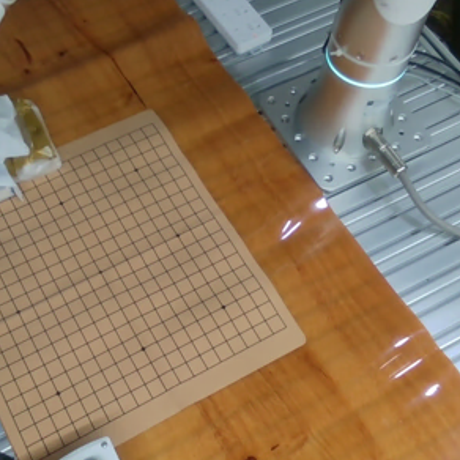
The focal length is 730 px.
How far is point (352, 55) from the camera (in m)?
1.044
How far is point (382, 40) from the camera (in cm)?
99.7
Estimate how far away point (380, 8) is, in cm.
95.1
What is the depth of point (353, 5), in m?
0.990
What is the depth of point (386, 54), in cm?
102.0
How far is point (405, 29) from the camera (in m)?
0.982
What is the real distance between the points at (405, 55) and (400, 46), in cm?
3.2
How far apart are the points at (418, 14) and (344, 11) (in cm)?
10.4
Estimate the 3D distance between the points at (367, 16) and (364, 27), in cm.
1.9
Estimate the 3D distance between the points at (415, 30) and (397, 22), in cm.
4.2
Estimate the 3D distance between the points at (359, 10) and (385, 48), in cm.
6.7
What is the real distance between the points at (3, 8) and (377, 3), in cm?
48.4
